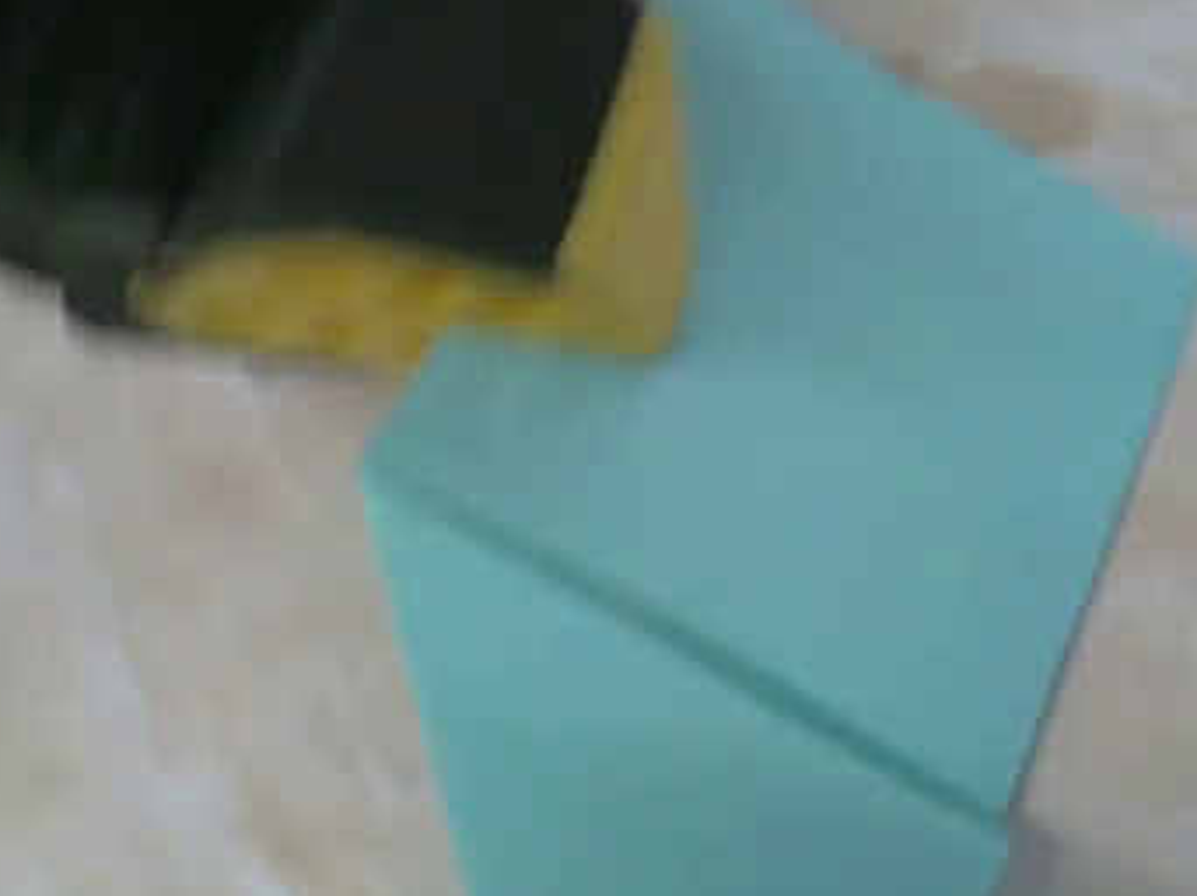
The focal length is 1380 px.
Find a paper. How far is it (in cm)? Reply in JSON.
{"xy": [740, 600], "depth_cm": 19.2}
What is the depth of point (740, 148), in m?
0.227
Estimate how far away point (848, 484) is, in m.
0.200
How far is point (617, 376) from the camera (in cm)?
20.6
